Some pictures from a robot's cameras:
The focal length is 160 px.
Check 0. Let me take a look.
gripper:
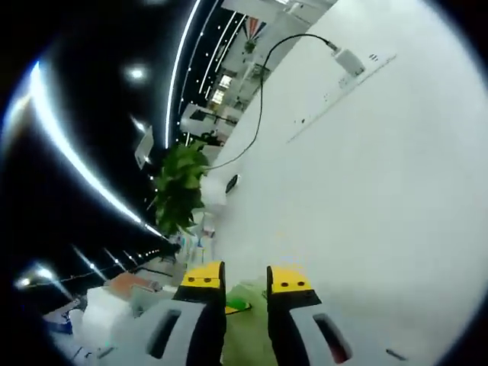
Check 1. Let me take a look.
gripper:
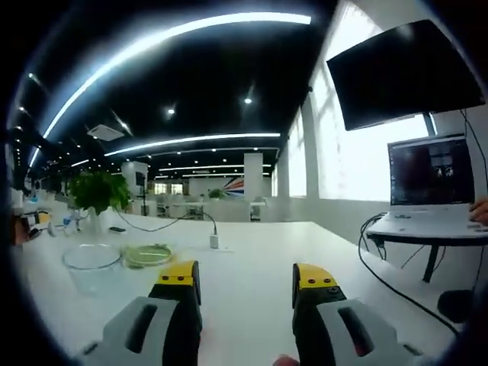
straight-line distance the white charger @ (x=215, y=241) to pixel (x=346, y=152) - 139.9 cm
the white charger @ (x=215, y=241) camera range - 54.7 cm
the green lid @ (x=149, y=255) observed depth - 40.7 cm
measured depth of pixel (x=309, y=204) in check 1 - 243.6 cm
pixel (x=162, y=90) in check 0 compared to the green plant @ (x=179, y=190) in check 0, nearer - the green plant @ (x=179, y=190) in check 0
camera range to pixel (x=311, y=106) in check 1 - 222.5 cm
